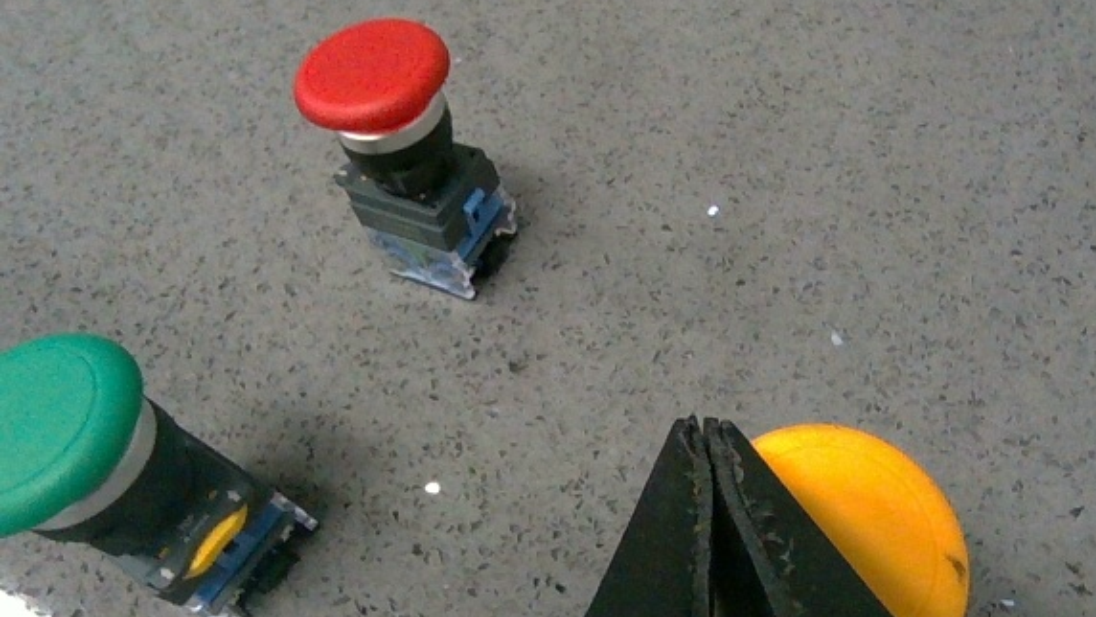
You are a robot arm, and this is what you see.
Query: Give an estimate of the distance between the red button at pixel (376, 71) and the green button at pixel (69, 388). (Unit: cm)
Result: Approximately 9.8 centimeters.
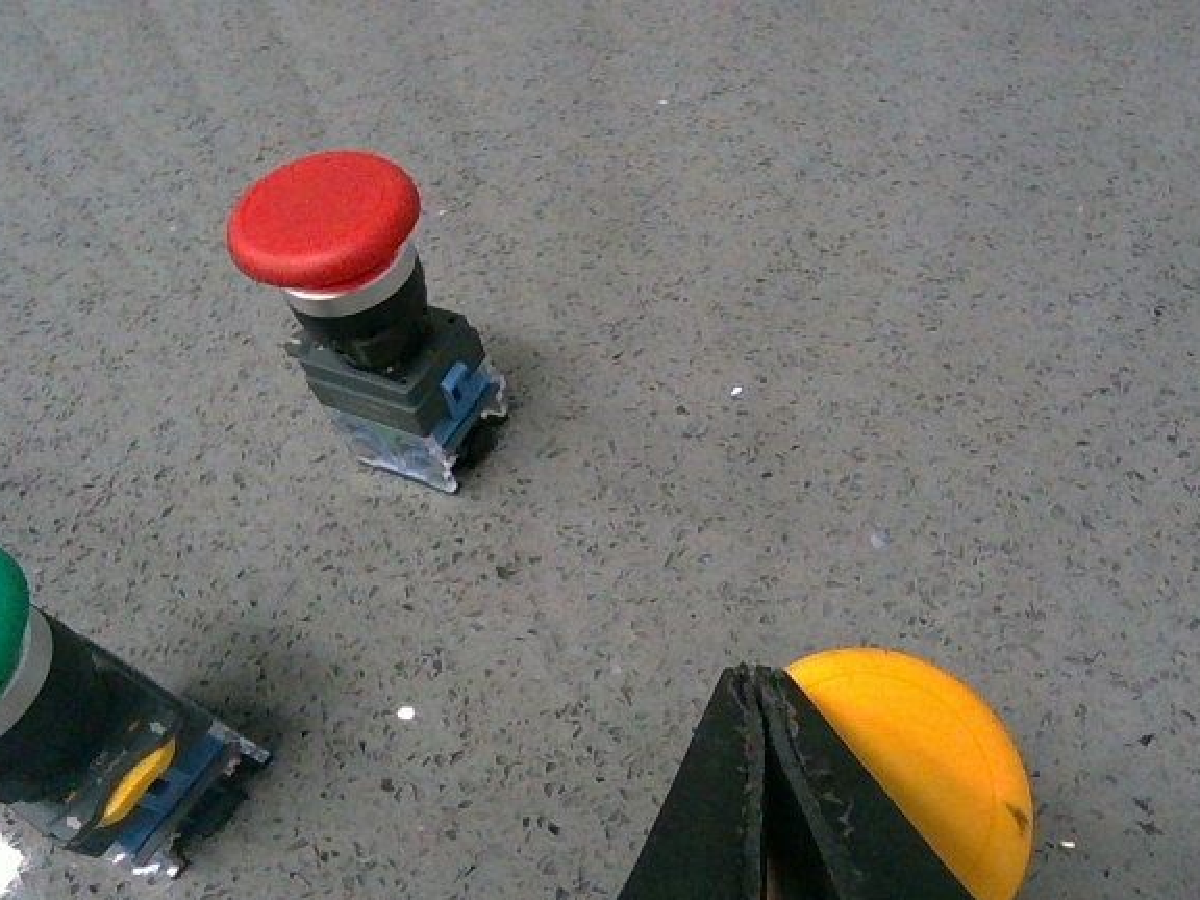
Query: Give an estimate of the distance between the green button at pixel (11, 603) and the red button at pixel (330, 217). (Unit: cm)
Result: Approximately 9.1 centimeters.
